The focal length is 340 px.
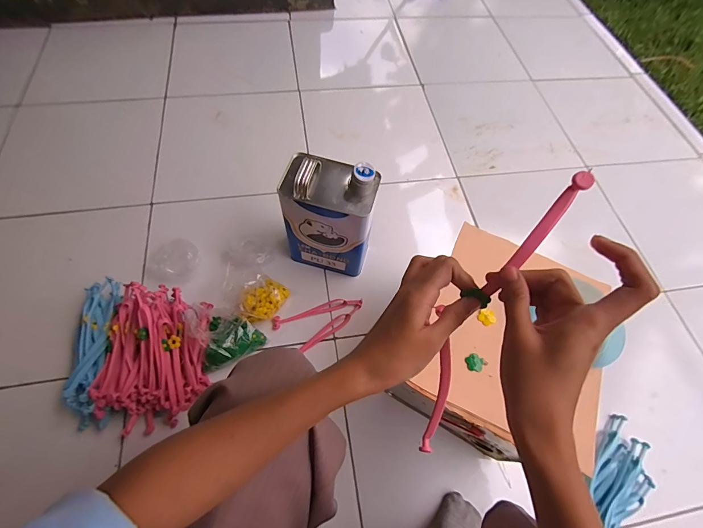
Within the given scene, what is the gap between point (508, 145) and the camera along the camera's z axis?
38.33 inches

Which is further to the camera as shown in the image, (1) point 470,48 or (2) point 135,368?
(1) point 470,48

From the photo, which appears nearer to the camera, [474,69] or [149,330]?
[149,330]

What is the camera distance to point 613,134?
1.023 m

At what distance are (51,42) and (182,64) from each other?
1.341 feet

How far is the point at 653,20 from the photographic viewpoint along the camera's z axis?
165.7cm

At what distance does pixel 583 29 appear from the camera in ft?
4.190

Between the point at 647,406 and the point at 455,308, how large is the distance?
72.8 cm

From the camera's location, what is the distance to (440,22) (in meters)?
1.224

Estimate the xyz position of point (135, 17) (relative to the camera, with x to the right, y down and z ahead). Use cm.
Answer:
(-72.1, -81.9, 112.4)

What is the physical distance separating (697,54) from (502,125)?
4.455 feet

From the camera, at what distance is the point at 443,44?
1.242 m

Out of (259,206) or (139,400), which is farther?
(259,206)

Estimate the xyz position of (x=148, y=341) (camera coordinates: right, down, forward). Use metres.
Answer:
(-0.348, 0.132, 0.579)

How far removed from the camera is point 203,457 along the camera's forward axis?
241 mm

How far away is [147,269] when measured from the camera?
73.4 cm

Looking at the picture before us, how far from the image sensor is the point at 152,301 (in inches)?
23.28

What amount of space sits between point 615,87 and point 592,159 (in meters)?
0.351

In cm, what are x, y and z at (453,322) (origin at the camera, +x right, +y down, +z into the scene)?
(7.9, 4.6, 26.1)

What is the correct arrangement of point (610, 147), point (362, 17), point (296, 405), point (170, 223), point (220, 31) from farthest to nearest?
point (362, 17) → point (220, 31) → point (610, 147) → point (170, 223) → point (296, 405)

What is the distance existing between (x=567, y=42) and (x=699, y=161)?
2.074ft

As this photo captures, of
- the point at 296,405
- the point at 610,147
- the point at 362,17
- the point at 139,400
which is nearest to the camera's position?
the point at 296,405

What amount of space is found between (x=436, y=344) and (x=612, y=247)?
0.128 meters
